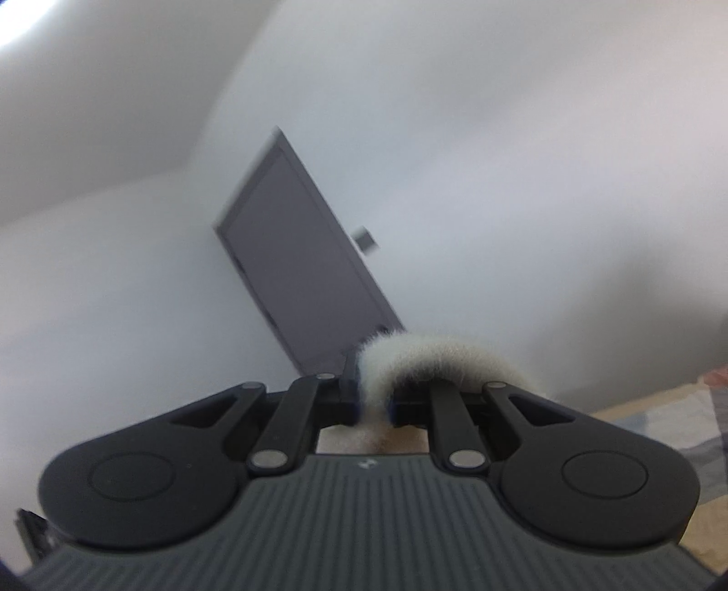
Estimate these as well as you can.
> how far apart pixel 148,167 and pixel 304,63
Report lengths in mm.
~1216 mm
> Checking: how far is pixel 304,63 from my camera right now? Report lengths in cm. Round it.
Roughly 129 cm from the viewpoint.
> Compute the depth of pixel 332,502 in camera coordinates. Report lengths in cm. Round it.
Approximately 5 cm.
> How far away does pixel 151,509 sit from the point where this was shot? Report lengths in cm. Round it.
Pixel 151,509 sits about 4 cm away.
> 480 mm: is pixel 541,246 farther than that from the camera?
Yes
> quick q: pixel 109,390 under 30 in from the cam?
No
